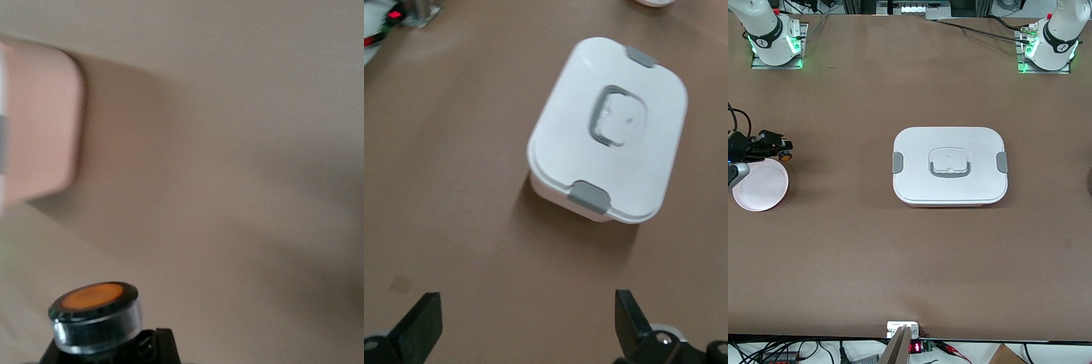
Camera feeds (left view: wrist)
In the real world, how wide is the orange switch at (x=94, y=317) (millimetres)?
34 millimetres
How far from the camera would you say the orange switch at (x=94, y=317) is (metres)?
0.126 metres
